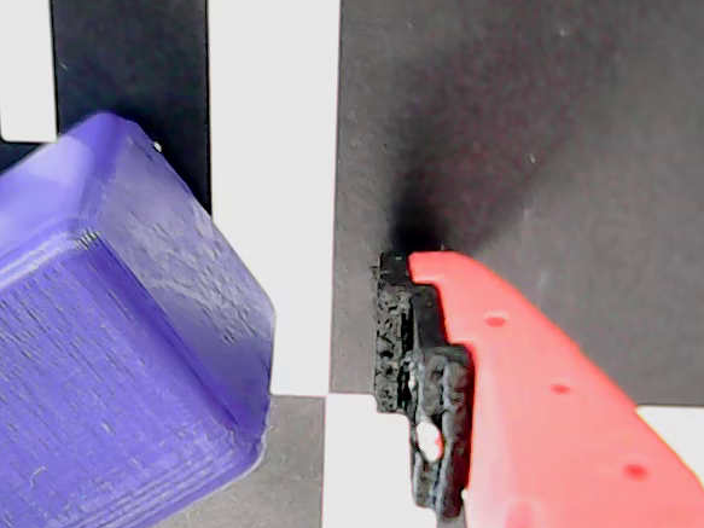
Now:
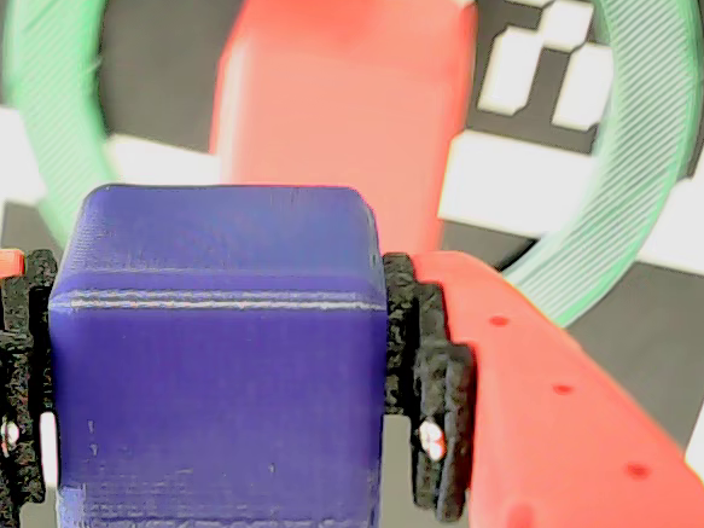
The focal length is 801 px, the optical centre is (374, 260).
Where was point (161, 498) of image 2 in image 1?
moved
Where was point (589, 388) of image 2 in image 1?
on the gripper
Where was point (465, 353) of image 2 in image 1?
on the gripper
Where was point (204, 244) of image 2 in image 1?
out of view
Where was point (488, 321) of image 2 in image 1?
moved
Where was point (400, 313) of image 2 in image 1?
moved
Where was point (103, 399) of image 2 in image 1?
out of view
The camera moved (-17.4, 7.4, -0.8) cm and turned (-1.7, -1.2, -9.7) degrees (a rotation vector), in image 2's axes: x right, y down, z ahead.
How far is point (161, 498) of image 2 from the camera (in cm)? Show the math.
Match in image 1: it moved, so can't triangulate
Depth: about 10.9 cm
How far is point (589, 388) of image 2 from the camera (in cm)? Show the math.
Match in image 1: it moves with the camera, so can't triangulate
Depth: about 9.1 cm
